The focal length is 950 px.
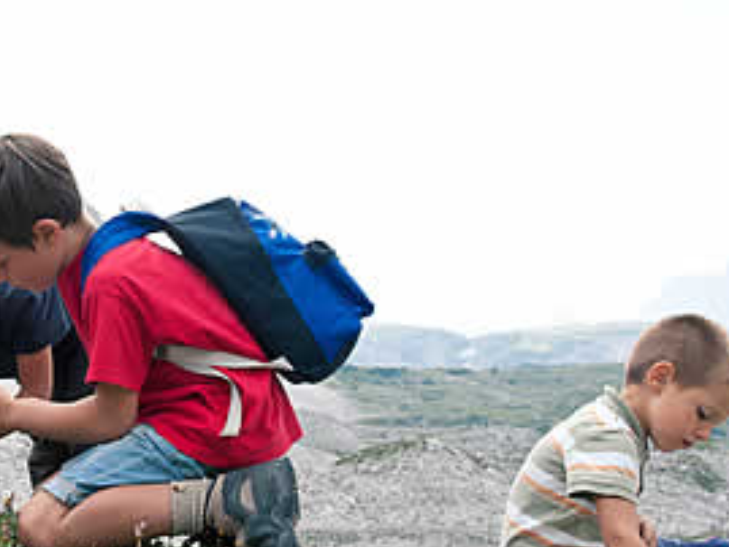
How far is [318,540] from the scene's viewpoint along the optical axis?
38.5 m

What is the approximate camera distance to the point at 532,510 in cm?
773

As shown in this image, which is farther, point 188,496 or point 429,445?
point 429,445

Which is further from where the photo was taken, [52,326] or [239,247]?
[52,326]

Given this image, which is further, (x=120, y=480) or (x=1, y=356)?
(x=1, y=356)

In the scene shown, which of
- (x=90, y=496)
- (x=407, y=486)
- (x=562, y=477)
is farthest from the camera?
(x=407, y=486)

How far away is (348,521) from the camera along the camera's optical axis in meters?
42.6

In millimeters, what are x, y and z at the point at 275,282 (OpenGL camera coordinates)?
(-594, -61, -6229)

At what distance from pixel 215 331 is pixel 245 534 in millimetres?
1294

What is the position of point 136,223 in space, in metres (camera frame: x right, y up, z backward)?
(-1.58, 0.35, -6.44)

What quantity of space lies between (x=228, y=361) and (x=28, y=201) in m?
1.72

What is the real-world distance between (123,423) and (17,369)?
3.24 m

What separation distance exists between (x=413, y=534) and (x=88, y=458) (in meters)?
35.9

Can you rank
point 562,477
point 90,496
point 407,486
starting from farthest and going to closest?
point 407,486
point 562,477
point 90,496

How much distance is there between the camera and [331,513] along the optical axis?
4342 centimetres

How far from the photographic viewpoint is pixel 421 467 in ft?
164

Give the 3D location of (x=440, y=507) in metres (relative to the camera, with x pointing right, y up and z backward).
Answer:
(3.28, -10.74, -45.38)

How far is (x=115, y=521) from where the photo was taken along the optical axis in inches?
235

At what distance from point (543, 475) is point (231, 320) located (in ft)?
9.37

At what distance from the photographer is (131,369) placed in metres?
5.93

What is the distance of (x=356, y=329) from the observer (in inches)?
250

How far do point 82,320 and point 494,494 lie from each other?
44.7 m

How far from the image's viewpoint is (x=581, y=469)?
275 inches
